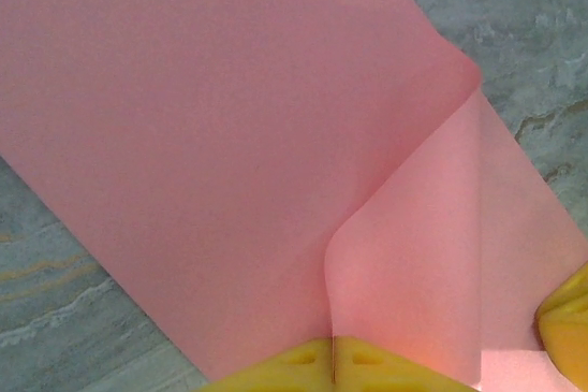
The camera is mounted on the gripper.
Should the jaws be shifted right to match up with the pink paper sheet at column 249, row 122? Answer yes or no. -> No.
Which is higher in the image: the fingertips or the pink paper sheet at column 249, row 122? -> The pink paper sheet at column 249, row 122.
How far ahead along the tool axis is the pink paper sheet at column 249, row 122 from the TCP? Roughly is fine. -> About 2 centimeters.
